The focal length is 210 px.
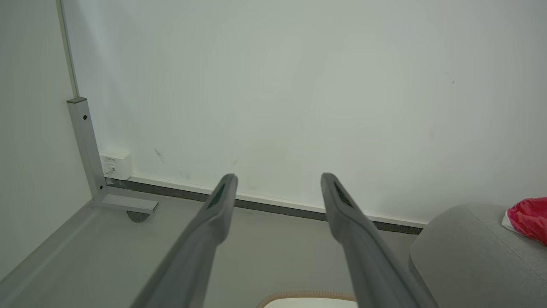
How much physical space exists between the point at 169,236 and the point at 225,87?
0.497m

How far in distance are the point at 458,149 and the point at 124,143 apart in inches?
45.27

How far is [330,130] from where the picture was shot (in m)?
0.672

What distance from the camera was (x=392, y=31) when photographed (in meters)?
0.540

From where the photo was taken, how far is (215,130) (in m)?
0.679

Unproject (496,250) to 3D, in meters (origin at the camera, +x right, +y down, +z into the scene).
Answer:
(0.477, 0.188, 0.418)

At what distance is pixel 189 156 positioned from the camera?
72.6 centimetres

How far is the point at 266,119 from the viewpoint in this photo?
2.165ft

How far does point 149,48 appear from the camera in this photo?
0.567 metres

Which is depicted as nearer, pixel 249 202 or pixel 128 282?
pixel 128 282

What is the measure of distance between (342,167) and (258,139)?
31.3 centimetres

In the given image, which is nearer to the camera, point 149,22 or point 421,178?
point 149,22

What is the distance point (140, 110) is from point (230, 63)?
1.082 feet

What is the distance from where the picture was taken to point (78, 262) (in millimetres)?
529

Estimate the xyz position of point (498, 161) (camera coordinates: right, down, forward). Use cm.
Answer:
(81.0, -0.7, 71.0)

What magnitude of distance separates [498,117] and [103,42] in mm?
1224

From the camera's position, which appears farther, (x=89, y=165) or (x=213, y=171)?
(x=213, y=171)

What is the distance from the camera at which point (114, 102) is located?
0.639 meters

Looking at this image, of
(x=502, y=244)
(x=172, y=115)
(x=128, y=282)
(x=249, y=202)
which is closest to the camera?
(x=502, y=244)

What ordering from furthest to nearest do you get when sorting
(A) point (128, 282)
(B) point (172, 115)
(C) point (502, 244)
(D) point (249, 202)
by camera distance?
(D) point (249, 202)
(B) point (172, 115)
(A) point (128, 282)
(C) point (502, 244)

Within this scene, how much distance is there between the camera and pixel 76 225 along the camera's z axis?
1.925ft

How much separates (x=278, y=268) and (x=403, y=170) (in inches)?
21.72

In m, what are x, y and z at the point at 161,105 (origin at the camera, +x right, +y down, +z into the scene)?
(-0.351, -0.181, 0.642)
